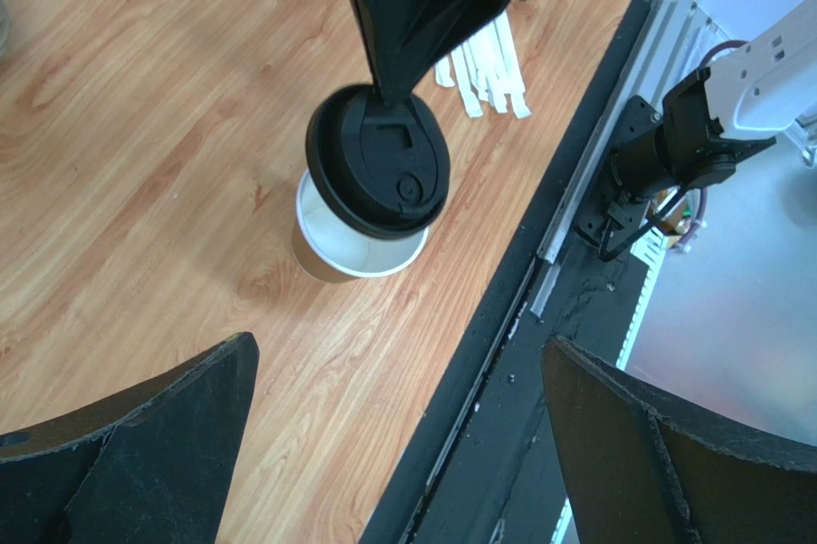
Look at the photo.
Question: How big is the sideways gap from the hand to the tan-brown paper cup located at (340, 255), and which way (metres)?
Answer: Left: 0.038 metres.

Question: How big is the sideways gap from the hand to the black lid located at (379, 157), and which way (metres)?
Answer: Left: 0.012 metres.

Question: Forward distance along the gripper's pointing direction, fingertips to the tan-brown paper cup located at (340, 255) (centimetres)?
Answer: 13.4 centimetres.

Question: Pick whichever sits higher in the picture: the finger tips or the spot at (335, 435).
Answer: The finger tips.

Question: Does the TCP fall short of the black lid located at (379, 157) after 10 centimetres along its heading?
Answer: Yes.

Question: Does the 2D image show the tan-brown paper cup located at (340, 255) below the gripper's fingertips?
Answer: No.

